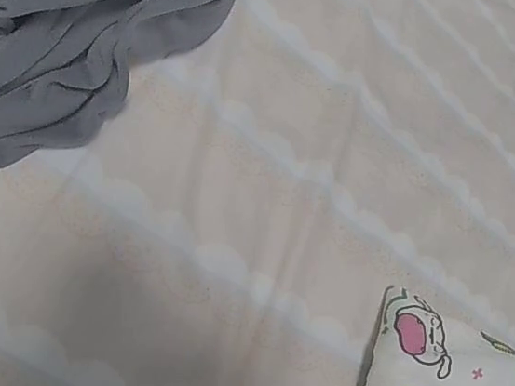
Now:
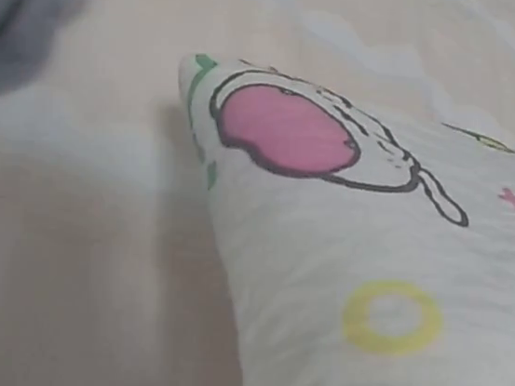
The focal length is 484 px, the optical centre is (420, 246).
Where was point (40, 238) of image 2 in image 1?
[65, 228]
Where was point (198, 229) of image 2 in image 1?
[150, 248]
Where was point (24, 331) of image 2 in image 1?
[42, 271]
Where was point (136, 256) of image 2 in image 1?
[111, 252]
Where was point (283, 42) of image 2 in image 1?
[236, 150]
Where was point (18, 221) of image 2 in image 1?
[56, 216]
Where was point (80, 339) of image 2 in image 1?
[68, 284]
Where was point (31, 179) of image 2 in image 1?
[69, 197]
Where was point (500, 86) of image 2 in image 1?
[409, 204]
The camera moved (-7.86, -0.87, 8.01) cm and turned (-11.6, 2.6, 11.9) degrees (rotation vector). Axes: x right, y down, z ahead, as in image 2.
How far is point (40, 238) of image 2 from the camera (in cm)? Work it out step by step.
Same point in image 1: (65, 228)
Lens distortion: too large to triangulate
Depth ~ 9.3 cm
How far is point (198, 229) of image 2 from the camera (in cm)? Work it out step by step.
Same point in image 1: (150, 248)
Lens distortion: too large to triangulate
Depth ~ 12.2 cm
